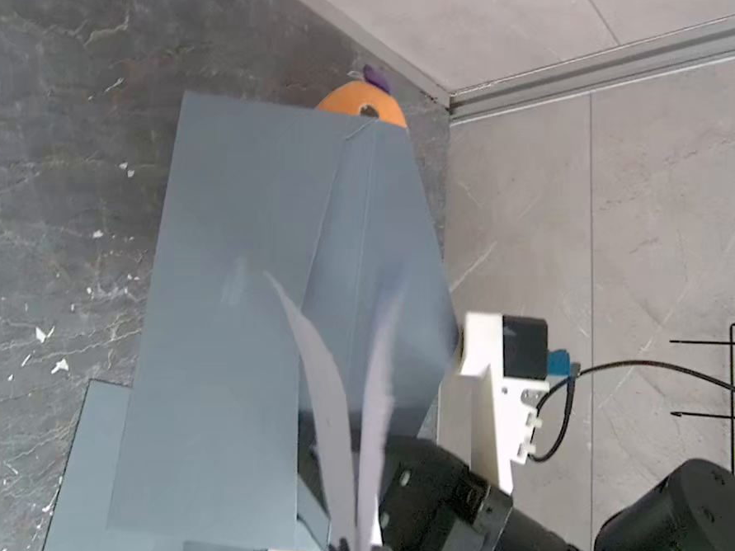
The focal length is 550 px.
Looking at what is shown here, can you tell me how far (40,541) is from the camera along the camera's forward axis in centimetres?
36.0

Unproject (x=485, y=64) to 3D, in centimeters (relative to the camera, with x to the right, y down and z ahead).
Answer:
(16.3, -27.6, 77.5)

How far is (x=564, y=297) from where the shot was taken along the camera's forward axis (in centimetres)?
75.6

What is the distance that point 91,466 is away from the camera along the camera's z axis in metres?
0.387

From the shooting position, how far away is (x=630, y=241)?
712mm

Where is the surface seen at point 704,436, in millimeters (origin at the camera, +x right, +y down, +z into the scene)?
(381, 171, 635)

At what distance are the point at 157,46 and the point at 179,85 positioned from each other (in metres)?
0.031

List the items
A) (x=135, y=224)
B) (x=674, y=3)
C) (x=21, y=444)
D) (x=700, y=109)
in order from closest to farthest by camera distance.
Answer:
(x=21, y=444)
(x=135, y=224)
(x=674, y=3)
(x=700, y=109)

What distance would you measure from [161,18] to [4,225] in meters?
0.200

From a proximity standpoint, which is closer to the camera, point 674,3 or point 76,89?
point 76,89

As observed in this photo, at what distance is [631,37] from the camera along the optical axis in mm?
691

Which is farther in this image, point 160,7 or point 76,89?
point 160,7

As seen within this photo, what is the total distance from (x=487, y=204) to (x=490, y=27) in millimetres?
248

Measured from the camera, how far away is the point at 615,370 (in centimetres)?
70.3

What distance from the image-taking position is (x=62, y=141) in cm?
37.9

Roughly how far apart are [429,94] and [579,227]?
276 mm

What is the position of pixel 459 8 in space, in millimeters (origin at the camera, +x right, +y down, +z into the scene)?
(105, -291, 643)

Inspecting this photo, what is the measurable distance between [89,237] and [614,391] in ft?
2.026

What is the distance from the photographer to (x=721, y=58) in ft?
2.191

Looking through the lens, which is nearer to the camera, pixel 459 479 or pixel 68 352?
pixel 459 479

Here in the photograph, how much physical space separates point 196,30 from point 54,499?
1.179 ft

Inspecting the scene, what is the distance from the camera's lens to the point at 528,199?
80.8 centimetres

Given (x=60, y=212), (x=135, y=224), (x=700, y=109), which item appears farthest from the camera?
(x=700, y=109)
